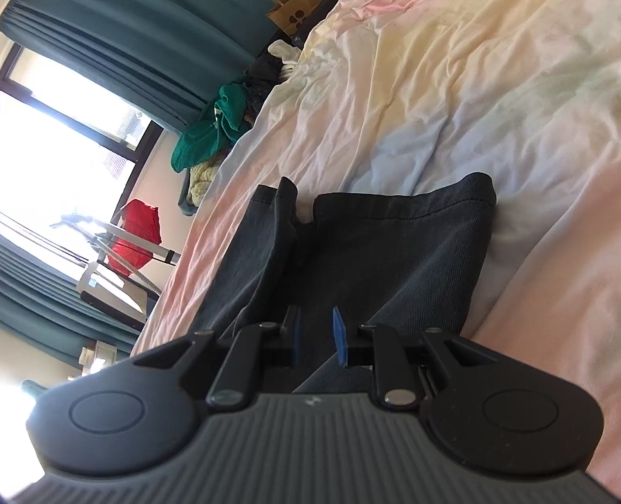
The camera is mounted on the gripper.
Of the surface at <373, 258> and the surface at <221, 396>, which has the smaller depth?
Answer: The surface at <221, 396>.
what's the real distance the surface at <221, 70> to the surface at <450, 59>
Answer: 154.7 centimeters.
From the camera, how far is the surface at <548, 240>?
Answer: 13.8 centimeters.
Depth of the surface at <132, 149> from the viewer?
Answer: 154.6 centimeters.
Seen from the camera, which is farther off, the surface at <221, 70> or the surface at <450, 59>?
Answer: The surface at <221, 70>.
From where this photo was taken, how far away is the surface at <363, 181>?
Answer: 31.8 centimeters.
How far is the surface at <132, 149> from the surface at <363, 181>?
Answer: 179.4 centimeters.
